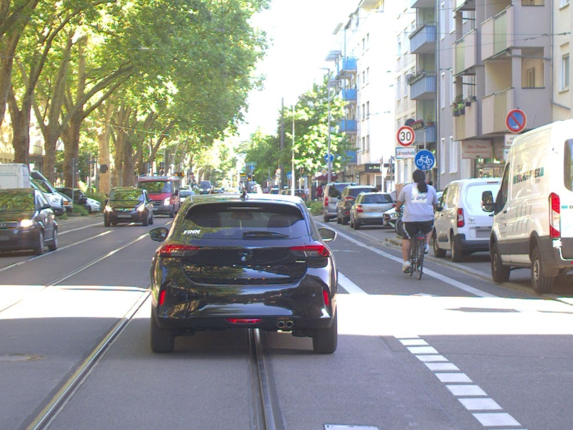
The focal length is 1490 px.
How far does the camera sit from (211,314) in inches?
500

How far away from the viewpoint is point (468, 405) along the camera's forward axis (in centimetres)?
1081

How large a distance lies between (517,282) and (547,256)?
288 cm

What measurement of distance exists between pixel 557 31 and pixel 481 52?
9211 mm

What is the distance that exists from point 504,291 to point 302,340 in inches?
414

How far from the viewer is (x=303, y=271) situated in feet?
41.8

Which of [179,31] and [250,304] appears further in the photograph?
[179,31]

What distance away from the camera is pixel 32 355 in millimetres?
13490

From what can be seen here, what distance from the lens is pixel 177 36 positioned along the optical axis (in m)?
71.2

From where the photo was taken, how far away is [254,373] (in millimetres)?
12292

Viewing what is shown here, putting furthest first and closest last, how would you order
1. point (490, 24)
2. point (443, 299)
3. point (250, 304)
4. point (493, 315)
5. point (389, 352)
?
point (490, 24) > point (443, 299) > point (493, 315) > point (389, 352) > point (250, 304)

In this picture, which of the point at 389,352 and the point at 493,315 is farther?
the point at 493,315

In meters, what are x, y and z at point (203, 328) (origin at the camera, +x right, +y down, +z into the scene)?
(-0.71, 0.96, 12.69)

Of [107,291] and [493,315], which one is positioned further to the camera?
[107,291]

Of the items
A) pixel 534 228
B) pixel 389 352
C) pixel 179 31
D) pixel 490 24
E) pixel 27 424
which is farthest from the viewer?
pixel 179 31

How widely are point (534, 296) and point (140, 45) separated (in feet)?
175

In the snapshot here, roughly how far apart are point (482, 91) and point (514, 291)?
45.9 m

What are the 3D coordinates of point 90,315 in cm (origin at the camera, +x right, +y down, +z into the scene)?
(-229, 117, 1749)

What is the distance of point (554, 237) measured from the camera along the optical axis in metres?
21.5

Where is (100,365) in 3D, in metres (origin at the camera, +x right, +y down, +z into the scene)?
(-1.59, 1.28, 12.75)

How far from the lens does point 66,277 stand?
24.5 meters

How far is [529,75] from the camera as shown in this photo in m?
51.1

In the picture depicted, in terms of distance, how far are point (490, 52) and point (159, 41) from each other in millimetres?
20943
